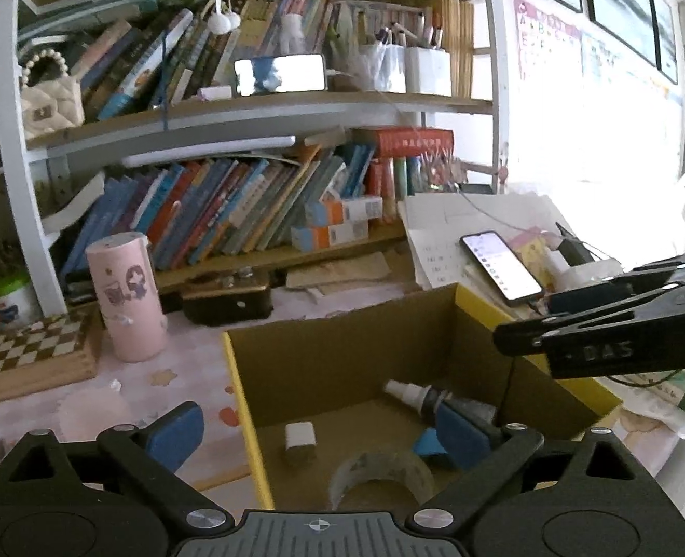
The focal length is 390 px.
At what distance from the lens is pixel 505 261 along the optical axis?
580 millimetres

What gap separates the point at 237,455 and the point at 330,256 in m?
0.461

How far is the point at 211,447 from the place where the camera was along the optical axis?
0.333 metres

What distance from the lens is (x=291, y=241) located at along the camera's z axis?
2.459ft

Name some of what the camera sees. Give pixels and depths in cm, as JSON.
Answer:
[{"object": "wooden chessboard box", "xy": [22, 356], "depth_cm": 39.1}, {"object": "open yellow cardboard box", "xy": [470, 304], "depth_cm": 36.2}, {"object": "white charger plug", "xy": [300, 436], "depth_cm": 31.5}, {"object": "pink cylindrical tumbler", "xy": [128, 296], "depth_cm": 43.4}]

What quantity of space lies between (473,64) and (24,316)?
3.490ft

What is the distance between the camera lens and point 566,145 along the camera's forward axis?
134.9cm

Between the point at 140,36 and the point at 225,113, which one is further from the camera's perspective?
the point at 225,113

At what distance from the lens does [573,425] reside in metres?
0.243

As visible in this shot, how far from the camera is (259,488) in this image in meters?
0.161

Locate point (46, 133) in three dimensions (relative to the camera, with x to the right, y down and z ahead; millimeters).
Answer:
(-434, -230, 428)

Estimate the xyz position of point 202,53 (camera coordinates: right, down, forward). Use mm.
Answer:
(-233, -395, 561)

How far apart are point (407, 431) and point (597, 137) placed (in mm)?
1765

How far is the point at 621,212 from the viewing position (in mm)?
1455

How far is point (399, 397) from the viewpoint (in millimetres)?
375

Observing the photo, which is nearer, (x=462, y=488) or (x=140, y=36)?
(x=462, y=488)

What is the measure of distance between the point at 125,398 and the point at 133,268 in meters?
0.160

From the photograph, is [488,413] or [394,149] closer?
[488,413]
